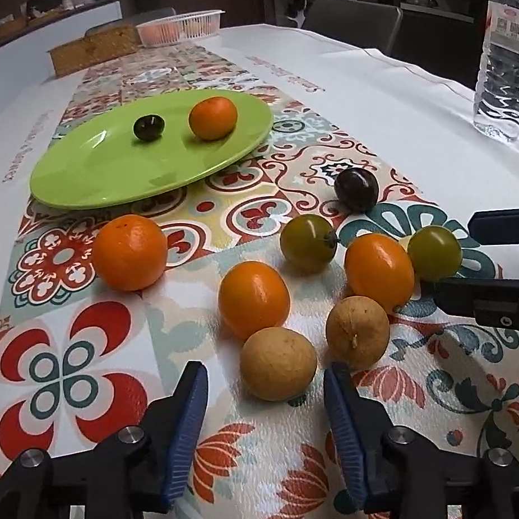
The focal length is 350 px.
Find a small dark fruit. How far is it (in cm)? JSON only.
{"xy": [147, 128], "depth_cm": 27.1}
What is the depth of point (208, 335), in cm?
15.3
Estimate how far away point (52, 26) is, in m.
1.160
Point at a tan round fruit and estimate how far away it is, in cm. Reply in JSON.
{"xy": [279, 363], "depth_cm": 11.7}
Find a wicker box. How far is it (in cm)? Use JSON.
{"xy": [94, 56], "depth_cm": 73.0}
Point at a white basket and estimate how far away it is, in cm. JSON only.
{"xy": [180, 27], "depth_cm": 74.6}
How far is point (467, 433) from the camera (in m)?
0.112
